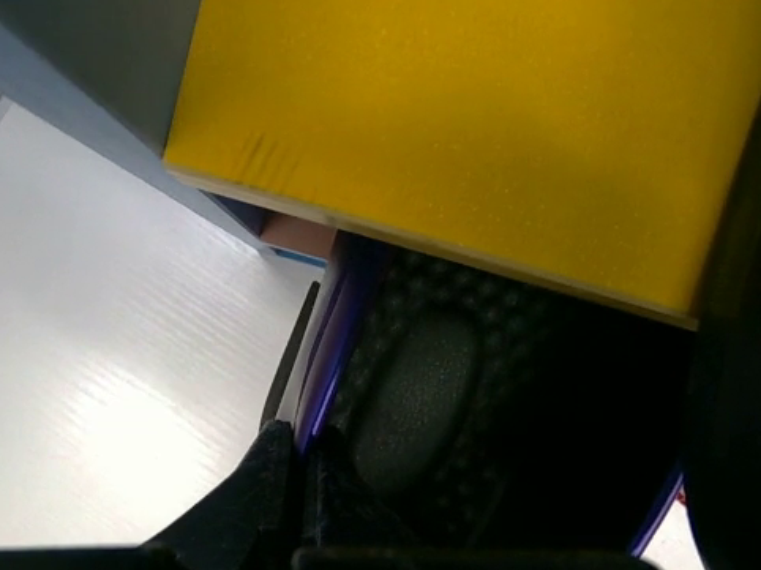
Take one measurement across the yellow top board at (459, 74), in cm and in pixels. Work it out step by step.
Real span ≈ 5.7 cm
Endpoints: (202, 3), (739, 152)
Span in the image = √((739 - 202)² + (152 - 3)²) = 557 px
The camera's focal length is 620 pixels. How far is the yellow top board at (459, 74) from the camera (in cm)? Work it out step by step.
Depth = focal length · real span / span in the image = 620 · 5.7 / 557 = 6.3 cm
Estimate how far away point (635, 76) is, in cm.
6.3
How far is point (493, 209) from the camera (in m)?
0.07
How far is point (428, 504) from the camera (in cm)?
17.3
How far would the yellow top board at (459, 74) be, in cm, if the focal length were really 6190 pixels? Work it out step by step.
Depth = focal length · real span / span in the image = 6190 · 5.7 / 557 = 63.3 cm
